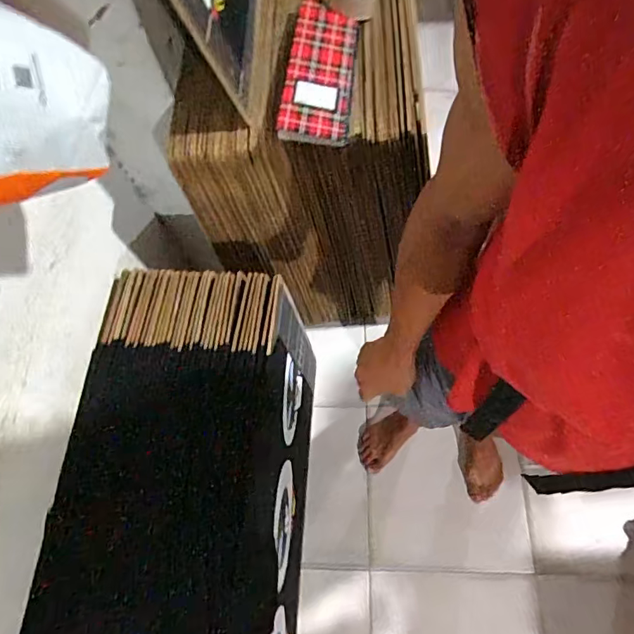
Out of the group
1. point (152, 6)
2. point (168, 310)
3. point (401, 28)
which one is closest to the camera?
point (152, 6)

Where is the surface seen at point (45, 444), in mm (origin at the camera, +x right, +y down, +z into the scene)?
(-424, 198, 775)

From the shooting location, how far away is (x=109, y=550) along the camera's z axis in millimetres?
888

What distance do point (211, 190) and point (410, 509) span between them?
3.116 feet

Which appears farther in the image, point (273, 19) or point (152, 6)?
point (273, 19)

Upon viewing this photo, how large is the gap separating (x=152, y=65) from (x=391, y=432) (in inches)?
40.26

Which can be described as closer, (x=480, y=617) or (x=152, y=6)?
(x=152, y=6)

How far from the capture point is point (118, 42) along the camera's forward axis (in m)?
0.729

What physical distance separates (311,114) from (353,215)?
321mm

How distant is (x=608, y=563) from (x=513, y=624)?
0.908 feet

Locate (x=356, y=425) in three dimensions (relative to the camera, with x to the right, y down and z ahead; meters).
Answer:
(0.113, 0.302, 1.371)

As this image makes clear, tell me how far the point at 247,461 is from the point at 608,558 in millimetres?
927

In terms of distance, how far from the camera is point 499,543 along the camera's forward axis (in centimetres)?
125.3

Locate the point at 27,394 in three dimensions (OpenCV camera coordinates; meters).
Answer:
(-0.425, 0.113, 0.725)

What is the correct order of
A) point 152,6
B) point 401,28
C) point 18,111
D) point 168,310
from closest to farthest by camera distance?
1. point 18,111
2. point 152,6
3. point 401,28
4. point 168,310

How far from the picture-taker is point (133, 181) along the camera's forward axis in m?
1.013

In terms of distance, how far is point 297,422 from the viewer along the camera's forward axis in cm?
110.9

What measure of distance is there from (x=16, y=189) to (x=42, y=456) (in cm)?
48.0

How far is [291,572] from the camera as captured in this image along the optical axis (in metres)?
1.087

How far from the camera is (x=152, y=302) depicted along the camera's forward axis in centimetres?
91.2

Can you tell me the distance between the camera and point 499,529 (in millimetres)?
1263

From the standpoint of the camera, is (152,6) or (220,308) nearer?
(152,6)

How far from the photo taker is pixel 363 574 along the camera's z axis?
1233 mm
